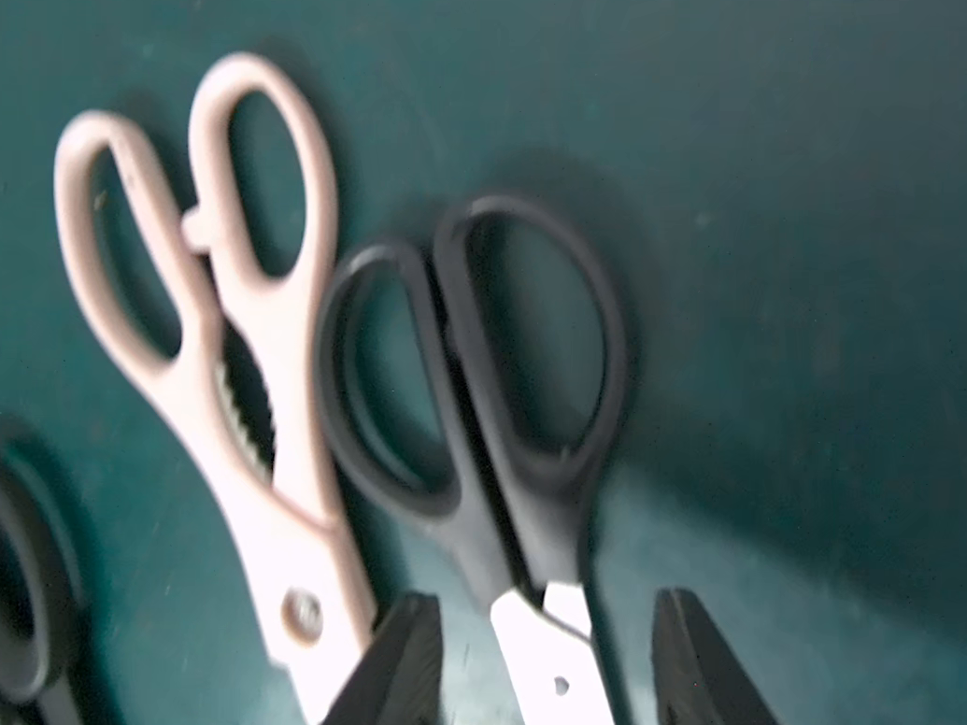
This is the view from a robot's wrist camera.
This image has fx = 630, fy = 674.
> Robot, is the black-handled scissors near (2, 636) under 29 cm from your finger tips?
Yep.
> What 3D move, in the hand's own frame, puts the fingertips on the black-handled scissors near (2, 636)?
Left by 13.8 cm, down by 6.5 cm and forward by 4.6 cm.
